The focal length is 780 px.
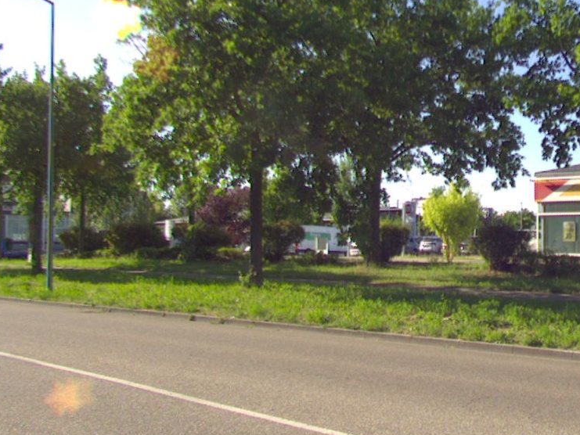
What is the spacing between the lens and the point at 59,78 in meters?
29.3

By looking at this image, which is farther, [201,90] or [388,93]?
[388,93]

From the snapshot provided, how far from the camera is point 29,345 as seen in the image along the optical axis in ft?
42.5

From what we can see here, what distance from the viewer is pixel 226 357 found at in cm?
1117

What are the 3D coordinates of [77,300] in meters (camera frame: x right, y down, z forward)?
(-5.38, 2.10, 21.98)

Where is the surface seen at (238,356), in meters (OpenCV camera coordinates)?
(-0.69, 1.94, 11.59)

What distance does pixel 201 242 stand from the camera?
132 ft

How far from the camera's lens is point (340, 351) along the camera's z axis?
38.8 feet

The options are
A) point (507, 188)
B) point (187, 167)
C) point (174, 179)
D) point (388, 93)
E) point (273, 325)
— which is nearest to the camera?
point (273, 325)

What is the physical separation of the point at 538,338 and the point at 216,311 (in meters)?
8.09

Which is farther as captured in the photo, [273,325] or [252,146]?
[252,146]

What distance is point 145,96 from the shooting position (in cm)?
1926

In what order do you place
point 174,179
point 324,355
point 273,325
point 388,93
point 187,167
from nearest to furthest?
point 324,355
point 273,325
point 388,93
point 174,179
point 187,167

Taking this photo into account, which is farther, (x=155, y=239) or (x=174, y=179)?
(x=155, y=239)

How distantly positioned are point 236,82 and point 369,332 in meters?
6.68

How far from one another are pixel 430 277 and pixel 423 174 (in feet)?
20.0

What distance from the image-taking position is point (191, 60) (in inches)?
712

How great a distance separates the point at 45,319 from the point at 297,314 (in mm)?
6047

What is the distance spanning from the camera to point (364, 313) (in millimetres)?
15124

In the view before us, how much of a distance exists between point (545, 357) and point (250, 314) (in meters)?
7.17

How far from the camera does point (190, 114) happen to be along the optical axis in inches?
691

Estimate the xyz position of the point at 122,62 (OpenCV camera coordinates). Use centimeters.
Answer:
(-444, -412, 2286)

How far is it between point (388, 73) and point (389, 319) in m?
7.10
